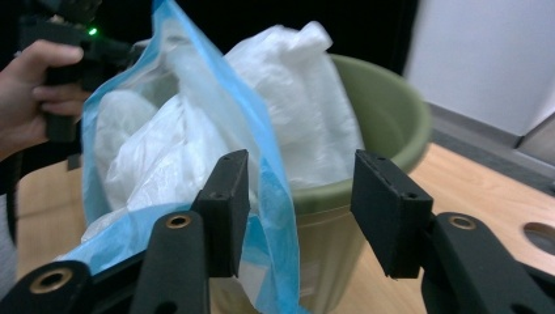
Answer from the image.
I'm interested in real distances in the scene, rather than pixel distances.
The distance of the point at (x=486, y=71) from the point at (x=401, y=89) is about 1615 mm.
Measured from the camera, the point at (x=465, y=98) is 1578 mm away.
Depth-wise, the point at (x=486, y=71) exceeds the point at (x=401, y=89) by 1227 mm.
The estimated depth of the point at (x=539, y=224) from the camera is 350 mm.
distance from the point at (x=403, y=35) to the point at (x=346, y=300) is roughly 1509 mm
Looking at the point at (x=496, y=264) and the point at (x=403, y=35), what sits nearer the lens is the point at (x=496, y=264).
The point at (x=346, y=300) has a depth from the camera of 282 mm.
